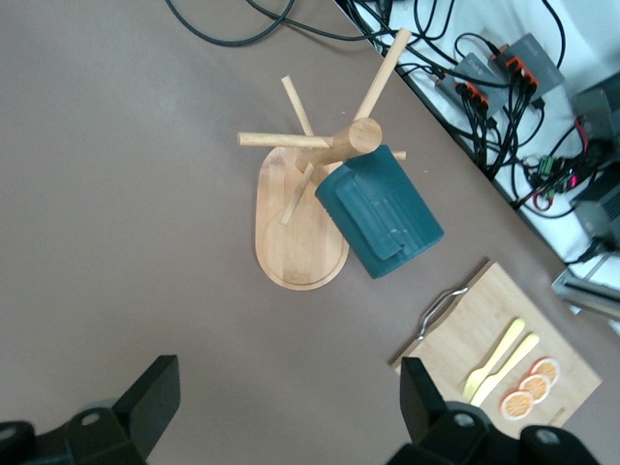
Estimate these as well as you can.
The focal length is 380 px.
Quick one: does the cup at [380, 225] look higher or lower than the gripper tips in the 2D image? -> higher
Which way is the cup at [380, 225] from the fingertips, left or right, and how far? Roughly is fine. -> 64 mm right
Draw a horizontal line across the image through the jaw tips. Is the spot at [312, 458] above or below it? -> below
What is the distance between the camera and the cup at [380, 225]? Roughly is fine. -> approximately 301 mm
